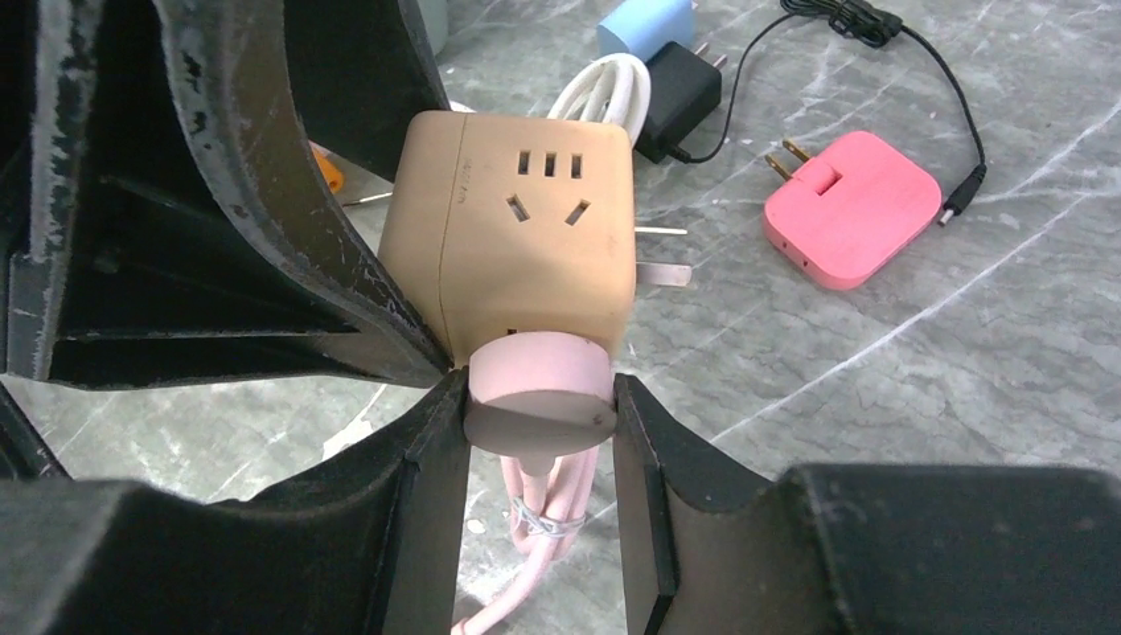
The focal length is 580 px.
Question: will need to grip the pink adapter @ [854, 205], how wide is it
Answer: Close to 7.4 cm.

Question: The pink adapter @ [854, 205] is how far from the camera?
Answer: Looks like 25.4 cm.

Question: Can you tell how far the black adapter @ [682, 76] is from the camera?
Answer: 28.3 cm, roughly.

